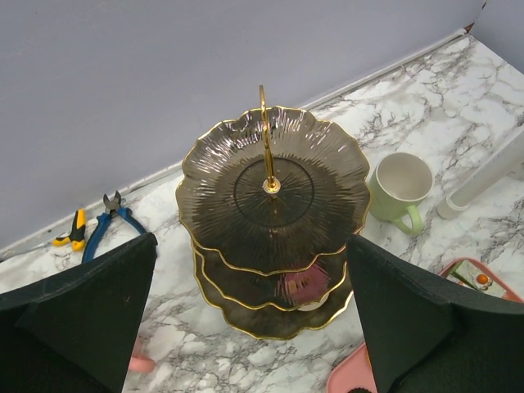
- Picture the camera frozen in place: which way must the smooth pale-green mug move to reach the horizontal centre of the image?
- left
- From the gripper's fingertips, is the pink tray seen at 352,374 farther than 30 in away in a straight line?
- no
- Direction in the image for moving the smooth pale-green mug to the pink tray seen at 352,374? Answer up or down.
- down
